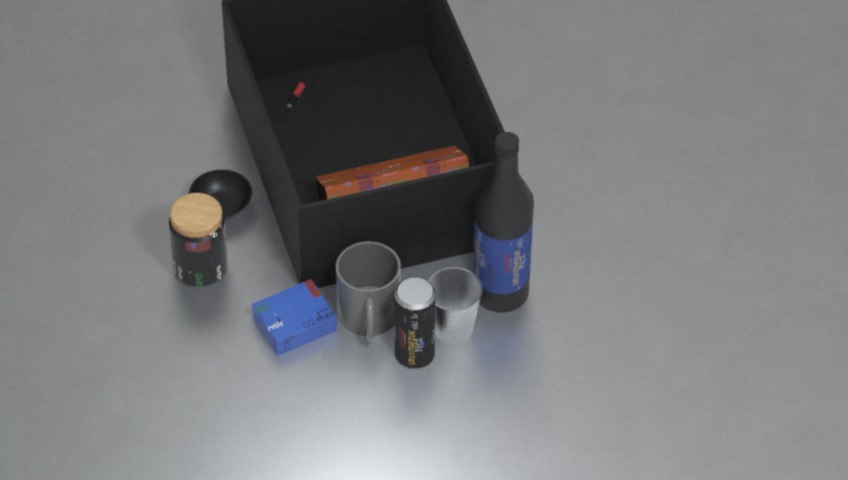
How far off is the can at pixel 415,322 from whoever took this picture?
3.49 m from the camera.

Please tell me the depth of point 250,283 as seen from the camera.
That's 3.66 m.

What's the range from the camera to point 475,103?
3.72 m.

How far away from the viewer does the cup at pixel 455,303 sit?
The depth is 3.61 m.

Need depth of the bowl at pixel 225,190 from the camera.
I'd say 3.76 m.

